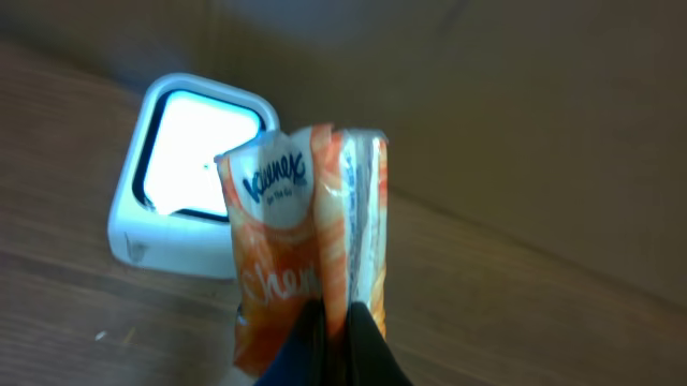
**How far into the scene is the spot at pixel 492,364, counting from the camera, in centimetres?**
About 33.0 centimetres from the camera.

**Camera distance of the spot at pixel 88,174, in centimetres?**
Looks like 27.3 centimetres.

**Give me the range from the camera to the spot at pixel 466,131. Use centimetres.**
Approximately 30.1 centimetres.

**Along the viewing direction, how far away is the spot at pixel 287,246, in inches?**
I'd estimate 4.1 inches.

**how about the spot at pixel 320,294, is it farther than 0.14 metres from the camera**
No

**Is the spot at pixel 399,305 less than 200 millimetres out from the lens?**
No

